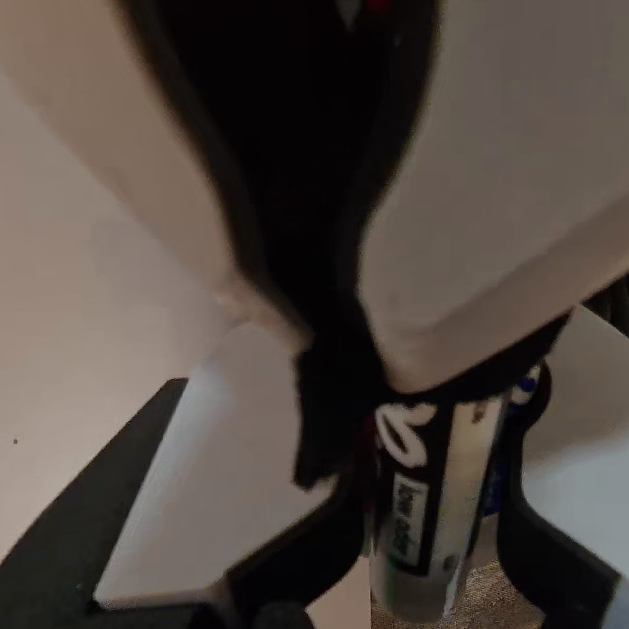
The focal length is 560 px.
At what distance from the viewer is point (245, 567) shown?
0.068 m

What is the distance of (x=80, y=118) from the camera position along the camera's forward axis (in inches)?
1.53

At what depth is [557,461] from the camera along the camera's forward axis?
7.3 centimetres

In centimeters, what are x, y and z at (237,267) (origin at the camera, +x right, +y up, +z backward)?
(-0.5, 0.3, -4.1)

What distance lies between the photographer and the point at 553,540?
0.063 meters

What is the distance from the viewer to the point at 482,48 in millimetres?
26

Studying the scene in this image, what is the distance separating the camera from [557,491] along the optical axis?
69mm

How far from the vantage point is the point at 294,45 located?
3.6cm

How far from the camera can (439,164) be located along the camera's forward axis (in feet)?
0.100

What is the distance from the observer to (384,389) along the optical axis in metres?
0.053
